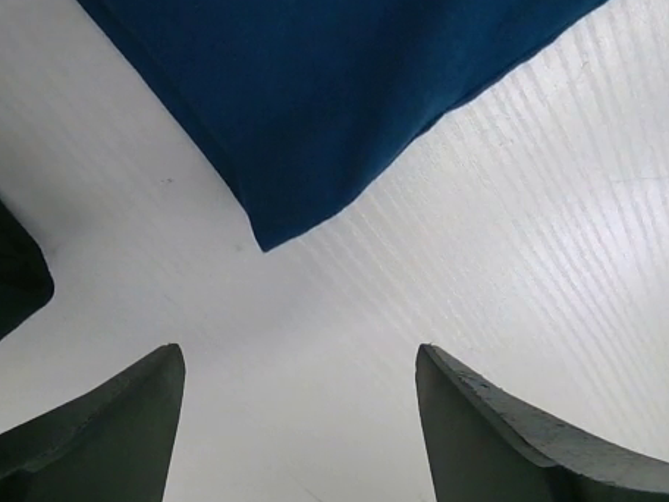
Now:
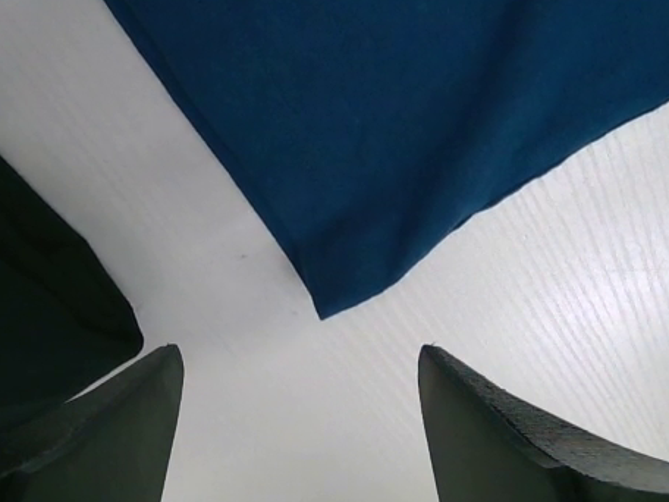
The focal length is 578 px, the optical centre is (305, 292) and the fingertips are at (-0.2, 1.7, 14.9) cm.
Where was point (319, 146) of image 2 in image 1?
[247, 31]
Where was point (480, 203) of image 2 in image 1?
[453, 97]
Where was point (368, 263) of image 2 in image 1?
[318, 179]
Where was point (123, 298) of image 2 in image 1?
[30, 239]
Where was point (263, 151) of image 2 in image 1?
[178, 43]
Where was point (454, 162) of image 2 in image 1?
[417, 41]
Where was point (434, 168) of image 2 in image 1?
[393, 51]
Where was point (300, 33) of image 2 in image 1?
out of view
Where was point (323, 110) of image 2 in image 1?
out of view
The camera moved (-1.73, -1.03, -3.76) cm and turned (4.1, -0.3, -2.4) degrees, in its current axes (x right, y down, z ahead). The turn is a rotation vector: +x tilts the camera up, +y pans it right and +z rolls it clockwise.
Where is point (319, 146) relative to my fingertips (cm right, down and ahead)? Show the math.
Same point in image 1: (247, 31)
Lens distortion: small
Corrected for the turn = (247, 31) rotated by (-4.1, 0.3, 2.4) degrees = (261, 77)
Disparity in y = 77 − 146 = -69 px
Pixels from centre = 77 − 292 = -215 px
Depth = (focal length × move down − pixels from centre × move ahead) / disparity = (578 × (-1.03) − (-215) × (-3.76)) / (-69) = (-595.34 − 808.4) / (-69) = -1403.74 / (-69) = 20.3 cm
Right of the camera = (x − centre x) × depth / focal length = (319 − 305) × 20.3 / 578 = 0.5 cm
Down from the camera = (y − centre y) × depth / focal length = (146 − 292) × 20.3 / 578 = -5.1 cm
Offset = (right, down, depth) − fingertips = (0.5, -5.1, 20.3) − (-0.2, 1.7, 14.9) = (0.7, -6.8, 5.4) cm
Between the fingers? no
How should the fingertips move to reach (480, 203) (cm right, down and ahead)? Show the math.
Same point in image 1: (453, 97)
Lens distortion: small
Corrected for the turn = (453, 97) rotated by (-4.1, 0.3, 2.4) degrees = (460, 148)
Disparity in y = 148 − 203 = -55 px
Pixels from centre = 148 − 292 = -144 px
Depth = (focal length × move down − pixels from centre × move ahead) / disparity = (578 × (-1.03) − (-144) × (-3.76)) / (-55) = (-595.34 − 541.44) / (-55) = -1136.78 / (-55) = 20.7 cm
Right of the camera = (x − centre x) × depth / focal length = (480 − 305) × 20.7 / 578 = 6.3 cm
Down from the camera = (y − centre y) × depth / focal length = (203 − 292) × 20.7 / 578 = -3.2 cm
Offset = (right, down, depth) − fingertips = (6.3, -3.2, 20.7) − (-0.2, 1.7, 14.9) = (6.5, -4.9, 5.8) cm
Between the fingers? no
